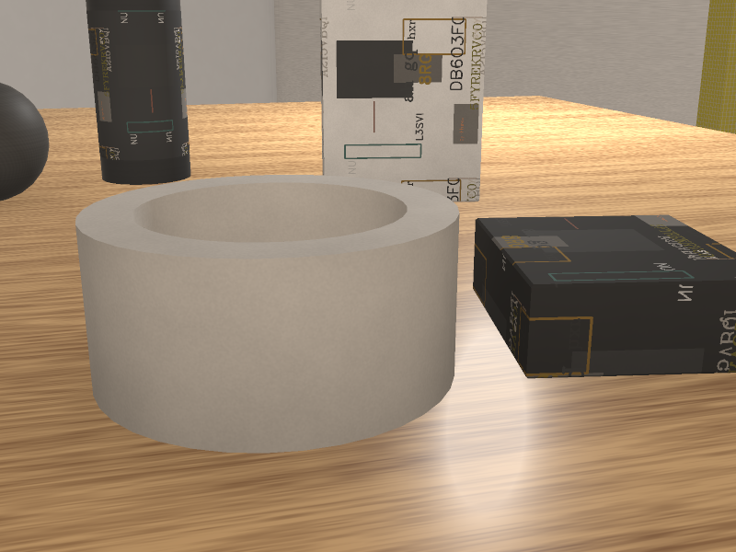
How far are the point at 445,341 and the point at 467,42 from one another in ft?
0.868

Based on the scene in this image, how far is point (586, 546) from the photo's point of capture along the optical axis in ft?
0.550

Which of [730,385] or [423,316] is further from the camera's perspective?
[730,385]

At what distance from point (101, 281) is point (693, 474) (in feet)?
0.478

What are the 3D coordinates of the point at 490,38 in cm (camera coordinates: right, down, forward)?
(45.8, -88.6, 318.3)

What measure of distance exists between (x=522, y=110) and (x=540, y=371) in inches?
28.56

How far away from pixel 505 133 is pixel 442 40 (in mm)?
311

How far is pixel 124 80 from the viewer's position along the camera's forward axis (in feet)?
1.662

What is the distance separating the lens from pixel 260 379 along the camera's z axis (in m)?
0.198

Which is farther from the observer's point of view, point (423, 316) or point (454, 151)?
point (454, 151)

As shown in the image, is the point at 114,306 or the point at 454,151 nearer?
the point at 114,306

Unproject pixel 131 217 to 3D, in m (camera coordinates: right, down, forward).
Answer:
(-0.063, -0.016, 0.228)

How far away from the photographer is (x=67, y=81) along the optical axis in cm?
326.6

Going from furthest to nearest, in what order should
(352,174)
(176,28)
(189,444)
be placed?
1. (176,28)
2. (352,174)
3. (189,444)

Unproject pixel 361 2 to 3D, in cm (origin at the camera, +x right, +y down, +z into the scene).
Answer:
(-0.4, -14.1, 44.0)

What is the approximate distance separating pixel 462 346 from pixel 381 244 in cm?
7.8

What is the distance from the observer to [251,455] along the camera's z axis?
0.663ft

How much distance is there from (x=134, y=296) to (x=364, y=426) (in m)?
0.063

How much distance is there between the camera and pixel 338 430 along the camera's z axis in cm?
20.6

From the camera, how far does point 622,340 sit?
0.795 ft

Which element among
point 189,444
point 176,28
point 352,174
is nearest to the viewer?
point 189,444

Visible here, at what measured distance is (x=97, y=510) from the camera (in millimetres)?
180

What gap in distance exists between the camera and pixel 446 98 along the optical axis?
45.8 cm
